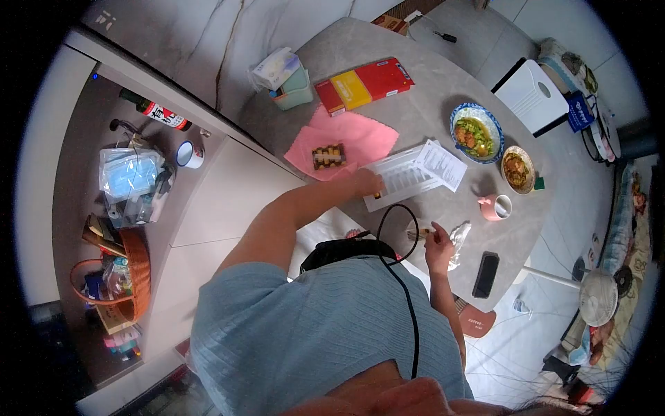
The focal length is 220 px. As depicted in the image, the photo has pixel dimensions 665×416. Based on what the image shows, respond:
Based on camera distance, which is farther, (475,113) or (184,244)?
(475,113)

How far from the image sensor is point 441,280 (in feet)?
1.430

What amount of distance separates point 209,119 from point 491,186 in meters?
0.893

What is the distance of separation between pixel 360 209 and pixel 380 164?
0.534 ft

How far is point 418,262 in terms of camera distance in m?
0.679

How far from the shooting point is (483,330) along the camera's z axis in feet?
3.687

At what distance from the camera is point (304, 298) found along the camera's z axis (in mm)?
245

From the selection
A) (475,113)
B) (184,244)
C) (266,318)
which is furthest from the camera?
(475,113)

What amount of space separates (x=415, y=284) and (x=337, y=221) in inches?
42.25

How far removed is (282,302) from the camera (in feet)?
0.732

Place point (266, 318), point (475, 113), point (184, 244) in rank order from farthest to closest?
point (475, 113) → point (184, 244) → point (266, 318)

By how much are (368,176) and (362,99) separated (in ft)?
1.075

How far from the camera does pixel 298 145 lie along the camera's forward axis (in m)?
0.689

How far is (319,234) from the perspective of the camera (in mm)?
1429

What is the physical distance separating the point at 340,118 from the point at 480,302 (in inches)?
33.25

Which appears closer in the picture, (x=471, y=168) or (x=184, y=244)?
(x=184, y=244)

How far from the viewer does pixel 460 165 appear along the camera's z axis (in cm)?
63.1

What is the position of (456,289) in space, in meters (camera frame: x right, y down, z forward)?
(0.409, 0.264, 0.648)

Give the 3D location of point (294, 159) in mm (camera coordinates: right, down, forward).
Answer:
(-157, -185, 693)

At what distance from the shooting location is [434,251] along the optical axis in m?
0.461

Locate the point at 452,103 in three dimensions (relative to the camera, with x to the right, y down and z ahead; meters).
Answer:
(0.437, -0.431, 0.672)

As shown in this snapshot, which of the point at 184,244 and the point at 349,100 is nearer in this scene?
the point at 184,244

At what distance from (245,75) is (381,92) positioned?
48.2 centimetres
